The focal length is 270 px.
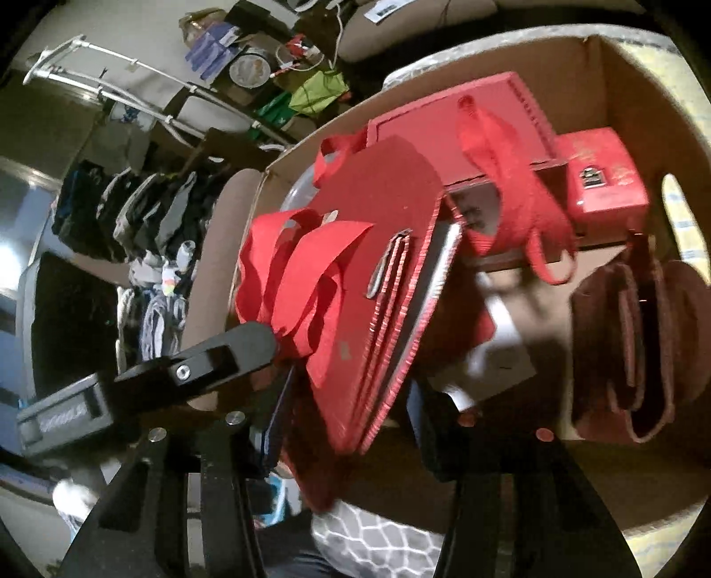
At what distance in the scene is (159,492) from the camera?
4.1cm

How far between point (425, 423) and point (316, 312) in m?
0.06

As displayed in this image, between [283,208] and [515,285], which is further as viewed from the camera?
[283,208]

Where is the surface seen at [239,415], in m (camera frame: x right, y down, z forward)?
(-0.036, 0.039, 0.078)

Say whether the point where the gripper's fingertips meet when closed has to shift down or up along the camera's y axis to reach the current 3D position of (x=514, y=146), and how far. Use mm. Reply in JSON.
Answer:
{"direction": "up", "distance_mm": 108}

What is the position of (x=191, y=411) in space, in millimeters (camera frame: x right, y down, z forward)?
(-399, 295, 563)

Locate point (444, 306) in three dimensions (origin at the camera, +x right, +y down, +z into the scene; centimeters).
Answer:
(8.1, 1.0, 22.3)

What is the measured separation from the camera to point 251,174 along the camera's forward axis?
2.411 feet

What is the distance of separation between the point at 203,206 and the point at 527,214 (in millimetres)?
875

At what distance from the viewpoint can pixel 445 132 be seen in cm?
14.2

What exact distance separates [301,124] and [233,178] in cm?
83.1

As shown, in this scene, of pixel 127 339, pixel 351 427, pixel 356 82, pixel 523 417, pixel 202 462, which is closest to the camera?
pixel 202 462

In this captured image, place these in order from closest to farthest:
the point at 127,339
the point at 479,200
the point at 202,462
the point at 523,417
the point at 202,462 → the point at 479,200 → the point at 523,417 → the point at 127,339

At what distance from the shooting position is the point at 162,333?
602 millimetres

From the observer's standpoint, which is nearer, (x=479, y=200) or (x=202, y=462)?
(x=202, y=462)

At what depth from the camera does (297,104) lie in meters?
1.01

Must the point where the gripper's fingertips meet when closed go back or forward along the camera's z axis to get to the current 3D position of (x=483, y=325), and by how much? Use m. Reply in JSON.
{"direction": "forward", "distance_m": 0.071}

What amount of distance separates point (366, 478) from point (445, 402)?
0.07 metres

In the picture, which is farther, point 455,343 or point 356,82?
point 356,82

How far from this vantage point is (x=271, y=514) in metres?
0.55

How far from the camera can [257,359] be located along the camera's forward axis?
10.0 centimetres

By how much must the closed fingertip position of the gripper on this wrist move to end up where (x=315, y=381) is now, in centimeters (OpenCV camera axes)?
(-1.5, -0.1, -2.2)

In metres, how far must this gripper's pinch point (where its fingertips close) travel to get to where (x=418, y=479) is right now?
0.07

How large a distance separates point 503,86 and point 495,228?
0.330ft

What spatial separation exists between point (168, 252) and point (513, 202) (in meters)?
0.88

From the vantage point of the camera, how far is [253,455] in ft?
0.22

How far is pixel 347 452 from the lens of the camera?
86mm
